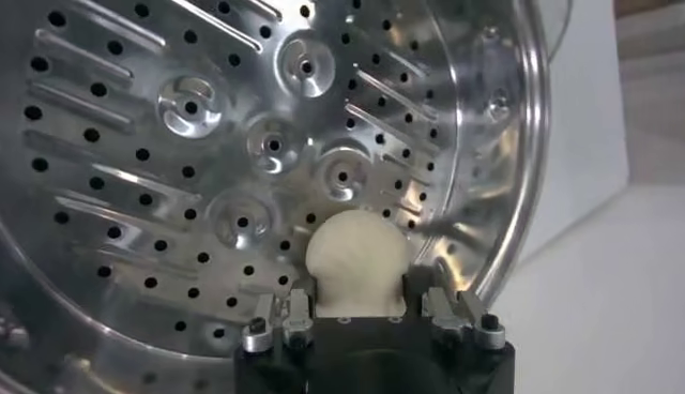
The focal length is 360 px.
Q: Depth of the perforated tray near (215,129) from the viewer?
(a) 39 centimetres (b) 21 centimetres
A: (b)
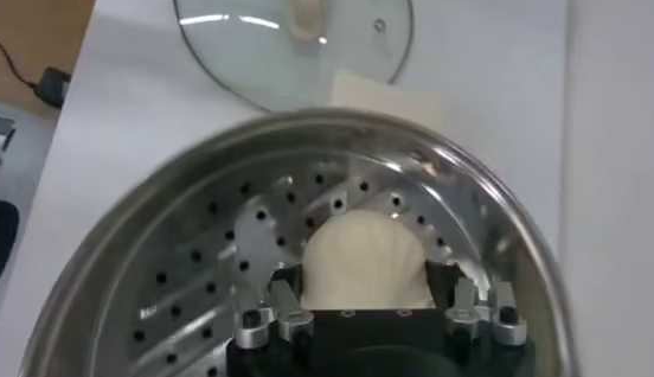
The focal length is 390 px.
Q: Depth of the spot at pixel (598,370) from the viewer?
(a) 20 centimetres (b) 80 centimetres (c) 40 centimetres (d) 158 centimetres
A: (c)
